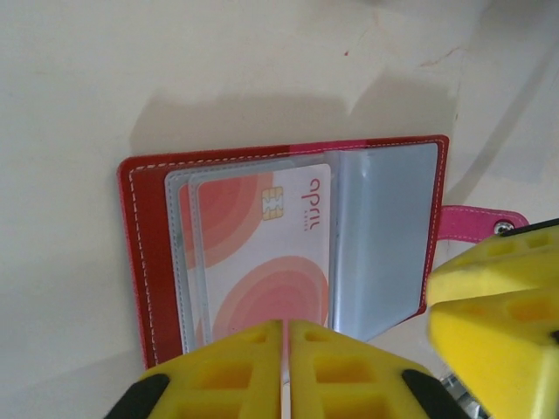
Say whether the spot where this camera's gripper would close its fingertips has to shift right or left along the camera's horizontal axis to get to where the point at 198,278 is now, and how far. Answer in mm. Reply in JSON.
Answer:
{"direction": "left", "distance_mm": 28}

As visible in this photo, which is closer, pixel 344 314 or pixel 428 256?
pixel 344 314

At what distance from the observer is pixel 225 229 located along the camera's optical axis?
0.365ft

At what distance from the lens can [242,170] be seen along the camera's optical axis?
0.367 ft

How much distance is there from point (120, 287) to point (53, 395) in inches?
1.44

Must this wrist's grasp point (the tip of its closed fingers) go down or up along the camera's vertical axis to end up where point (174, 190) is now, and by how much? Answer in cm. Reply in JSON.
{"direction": "up", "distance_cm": 4.0}

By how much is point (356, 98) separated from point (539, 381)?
0.111 m

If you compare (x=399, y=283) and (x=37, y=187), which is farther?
(x=399, y=283)

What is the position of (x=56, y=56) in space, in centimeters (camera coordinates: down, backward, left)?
(-3.7, -8.3, 5.5)

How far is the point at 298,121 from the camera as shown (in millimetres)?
129

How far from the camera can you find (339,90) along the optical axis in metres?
0.136

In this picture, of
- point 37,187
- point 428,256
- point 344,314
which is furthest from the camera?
point 428,256

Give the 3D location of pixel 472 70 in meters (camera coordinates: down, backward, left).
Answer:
(-0.076, -0.187, -0.105)

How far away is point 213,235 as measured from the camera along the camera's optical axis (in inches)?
4.31

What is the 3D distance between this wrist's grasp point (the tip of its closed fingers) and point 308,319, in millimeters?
53

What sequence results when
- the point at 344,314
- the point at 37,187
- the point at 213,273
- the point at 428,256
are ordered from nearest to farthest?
1. the point at 37,187
2. the point at 213,273
3. the point at 344,314
4. the point at 428,256

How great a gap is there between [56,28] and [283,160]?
74 mm

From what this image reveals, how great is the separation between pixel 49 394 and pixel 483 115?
0.243 meters

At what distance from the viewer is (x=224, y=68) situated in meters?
0.108

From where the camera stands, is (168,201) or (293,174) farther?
(293,174)

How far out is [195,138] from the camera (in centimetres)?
10.8

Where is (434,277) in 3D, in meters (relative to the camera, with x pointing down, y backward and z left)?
(0.026, -0.130, -0.059)

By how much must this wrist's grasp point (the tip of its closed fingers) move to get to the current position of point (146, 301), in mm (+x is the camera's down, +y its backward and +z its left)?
(-7, -10, 42)

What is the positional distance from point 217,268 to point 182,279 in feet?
0.038

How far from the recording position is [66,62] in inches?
3.34

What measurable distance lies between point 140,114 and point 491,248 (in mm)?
134

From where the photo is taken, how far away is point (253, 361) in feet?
0.228
